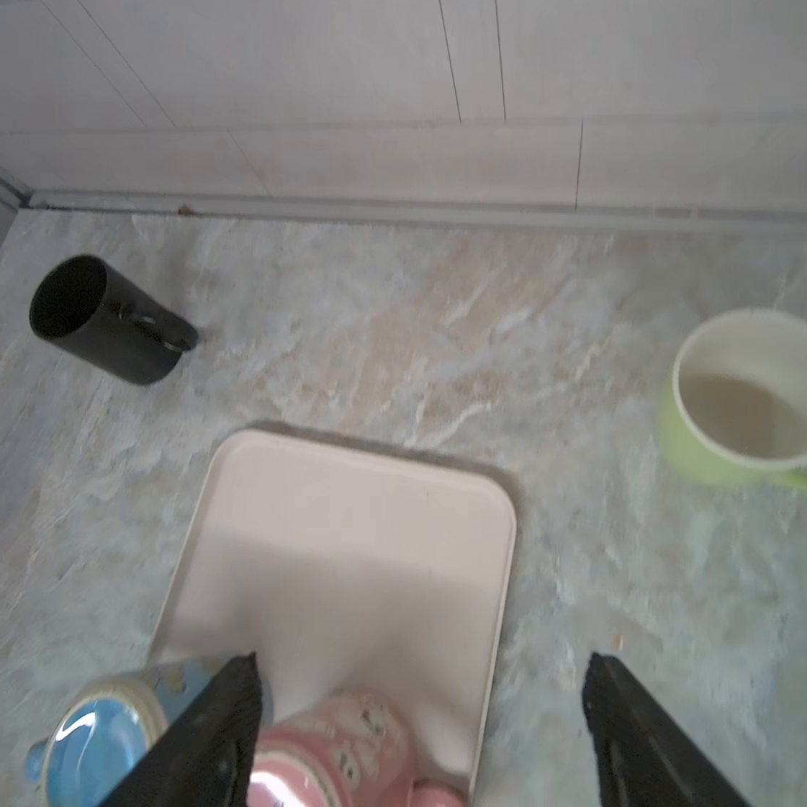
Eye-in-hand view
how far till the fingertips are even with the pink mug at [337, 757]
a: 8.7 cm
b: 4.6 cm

a: 8.7 cm

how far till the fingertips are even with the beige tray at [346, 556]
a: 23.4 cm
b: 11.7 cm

a: 23.4 cm

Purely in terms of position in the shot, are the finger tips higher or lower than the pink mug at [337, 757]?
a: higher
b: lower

a: higher

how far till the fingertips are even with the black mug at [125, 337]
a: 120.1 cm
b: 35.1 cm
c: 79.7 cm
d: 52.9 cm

b: 35.1 cm

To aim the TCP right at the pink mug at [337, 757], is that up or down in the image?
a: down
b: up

a: down

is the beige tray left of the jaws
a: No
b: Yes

b: Yes

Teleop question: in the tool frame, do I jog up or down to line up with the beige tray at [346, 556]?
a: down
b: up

a: down

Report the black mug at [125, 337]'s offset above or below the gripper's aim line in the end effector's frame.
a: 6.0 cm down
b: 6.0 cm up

a: 6.0 cm down

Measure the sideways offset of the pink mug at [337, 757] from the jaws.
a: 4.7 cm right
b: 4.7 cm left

b: 4.7 cm left

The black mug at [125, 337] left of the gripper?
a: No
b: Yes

b: Yes

